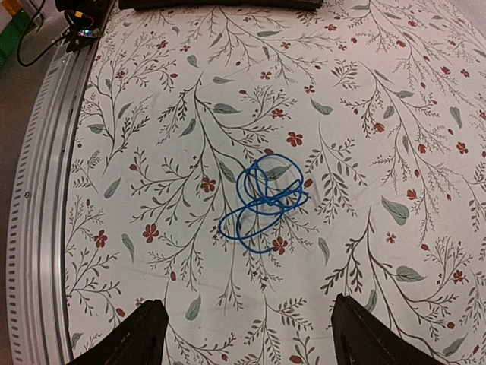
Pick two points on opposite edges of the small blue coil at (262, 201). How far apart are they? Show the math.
True size ≈ 5.4 cm
Endpoints: (236, 183), (283, 216)
Apparent size = √((283 − 236)² + (216 − 183)²) = 57 px
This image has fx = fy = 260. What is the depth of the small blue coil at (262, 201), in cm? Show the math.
Depth = focal length × true size ÷ apparent size = 260 × 5.4 ÷ 57 = 24.6 cm
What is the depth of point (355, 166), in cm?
23.2
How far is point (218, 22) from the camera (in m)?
0.34
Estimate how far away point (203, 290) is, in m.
0.21
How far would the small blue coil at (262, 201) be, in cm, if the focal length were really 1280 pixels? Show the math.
Depth = focal length × true size ÷ apparent size = 1280 × 5.4 ÷ 57 = 121.3 cm
